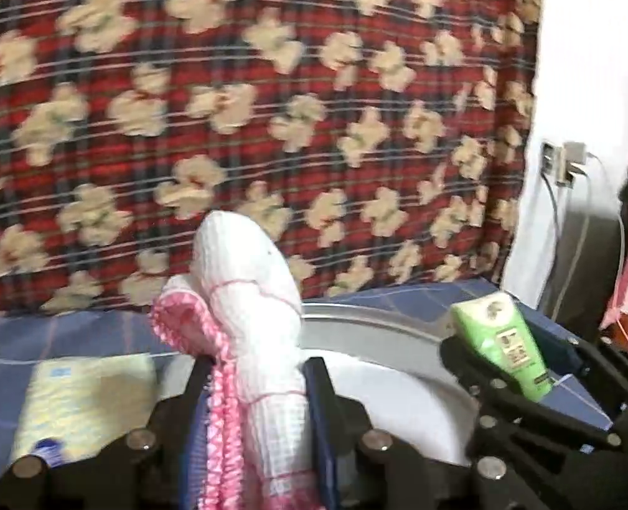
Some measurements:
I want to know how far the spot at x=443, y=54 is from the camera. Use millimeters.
Maybe 506 mm.
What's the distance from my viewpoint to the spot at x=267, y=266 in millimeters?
It's about 124 mm away.
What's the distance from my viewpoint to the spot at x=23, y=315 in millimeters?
Its depth is about 345 mm.
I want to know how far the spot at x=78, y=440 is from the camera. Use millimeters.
The camera is 163 mm from the spot at x=78, y=440.
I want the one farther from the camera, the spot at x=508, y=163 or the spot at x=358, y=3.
Looks like the spot at x=508, y=163.
